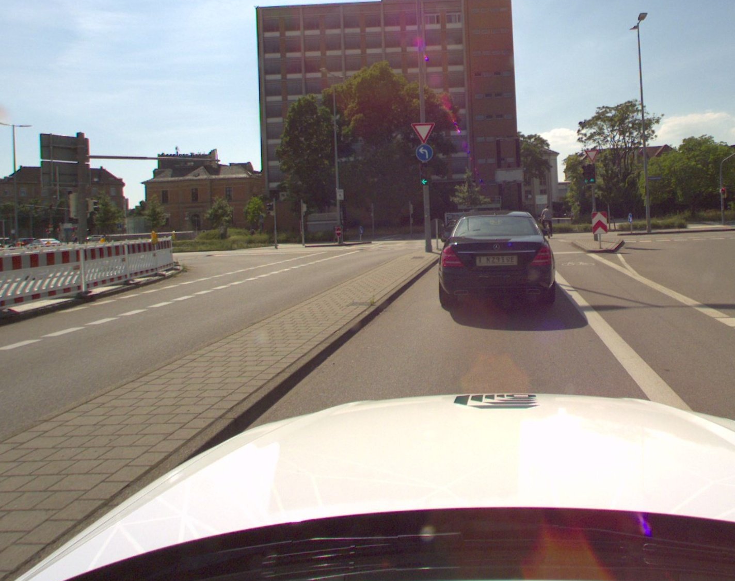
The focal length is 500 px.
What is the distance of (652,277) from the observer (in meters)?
9.65

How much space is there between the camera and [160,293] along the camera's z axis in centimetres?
1315

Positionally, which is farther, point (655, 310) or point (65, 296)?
point (65, 296)

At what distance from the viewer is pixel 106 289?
14090mm

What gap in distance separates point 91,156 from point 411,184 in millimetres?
34619

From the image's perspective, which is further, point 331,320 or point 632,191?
point 632,191

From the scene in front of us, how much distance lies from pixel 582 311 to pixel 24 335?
27.4ft

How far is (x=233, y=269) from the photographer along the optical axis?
18.8 metres

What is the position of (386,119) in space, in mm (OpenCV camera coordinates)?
(2263, -20487, 60247)

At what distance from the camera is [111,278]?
14.1m

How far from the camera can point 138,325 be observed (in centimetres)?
890

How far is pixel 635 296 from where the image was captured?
25.9ft

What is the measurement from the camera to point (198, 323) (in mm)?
8323

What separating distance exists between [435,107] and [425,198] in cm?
1136

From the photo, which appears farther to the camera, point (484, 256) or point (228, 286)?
point (228, 286)

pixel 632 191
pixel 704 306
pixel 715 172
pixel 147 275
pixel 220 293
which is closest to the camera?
pixel 704 306

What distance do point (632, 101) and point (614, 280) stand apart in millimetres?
66632

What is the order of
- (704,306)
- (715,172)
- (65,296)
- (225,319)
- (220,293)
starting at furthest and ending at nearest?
1. (715,172)
2. (65,296)
3. (220,293)
4. (225,319)
5. (704,306)

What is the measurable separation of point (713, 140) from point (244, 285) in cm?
4782

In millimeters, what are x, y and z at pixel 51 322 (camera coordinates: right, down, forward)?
(-5117, 398, 10189)

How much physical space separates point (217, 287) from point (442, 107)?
5288cm

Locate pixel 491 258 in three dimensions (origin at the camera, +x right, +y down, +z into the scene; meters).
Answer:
(1.74, -0.41, 6.85)

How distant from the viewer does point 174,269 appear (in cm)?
1913
